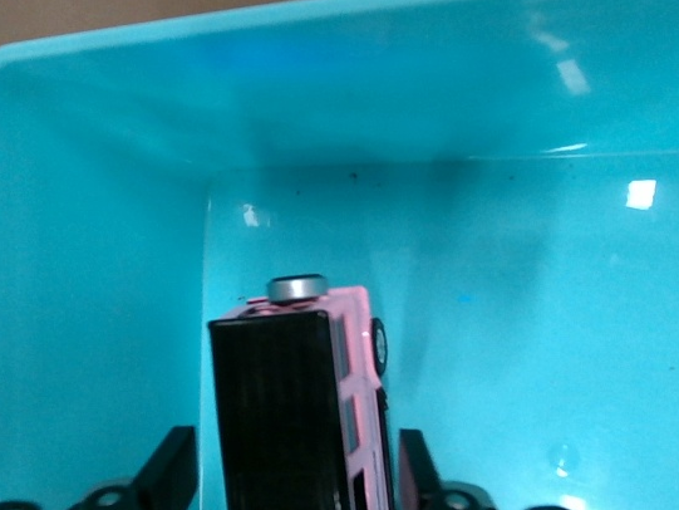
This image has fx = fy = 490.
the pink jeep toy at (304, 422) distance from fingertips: 3 cm
